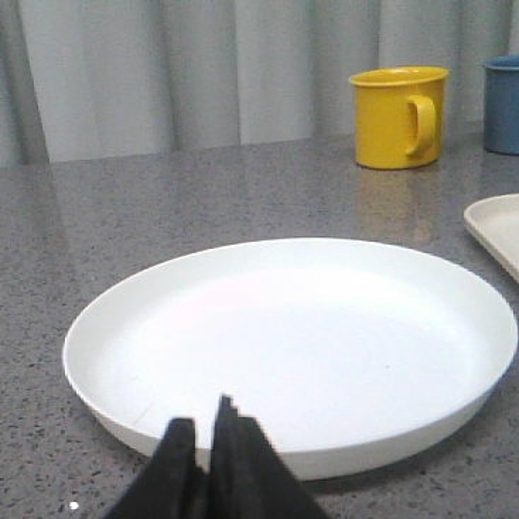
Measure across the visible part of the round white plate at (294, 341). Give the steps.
Physical size: about 16.6 cm
Opposite edges: (62, 359), (512, 359)
Size in pixels = 512 - 62 = 450 px
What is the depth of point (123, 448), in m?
0.254
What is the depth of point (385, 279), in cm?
34.6
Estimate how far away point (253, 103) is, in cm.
67.4
